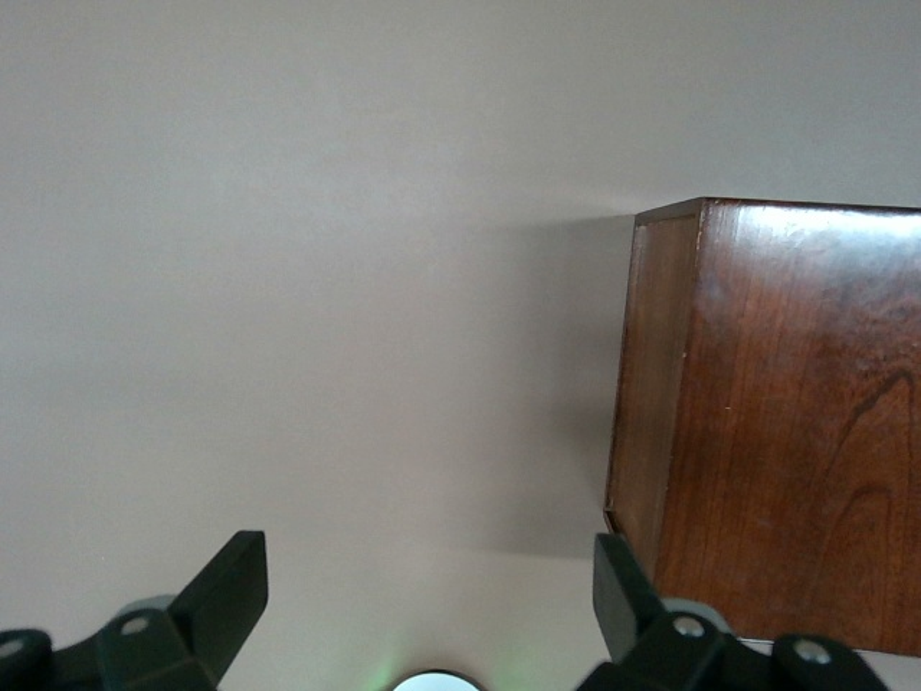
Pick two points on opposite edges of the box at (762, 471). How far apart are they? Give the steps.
Actual span ≈ 33.9 cm
Edge pixels: (762, 202), (762, 637)
Span in pixels = 637 - 202 = 435 px
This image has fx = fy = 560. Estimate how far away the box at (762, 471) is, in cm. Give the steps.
Distance from the camera = focal length × actual span / span in pixels = 560 × 33.9 / 435 = 43.6 cm
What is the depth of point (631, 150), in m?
0.58
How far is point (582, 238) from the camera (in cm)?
60.3
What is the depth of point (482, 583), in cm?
68.4
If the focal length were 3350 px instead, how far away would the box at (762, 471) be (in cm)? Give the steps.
Distance from the camera = focal length × actual span / span in pixels = 3350 × 33.9 / 435 = 261.1 cm
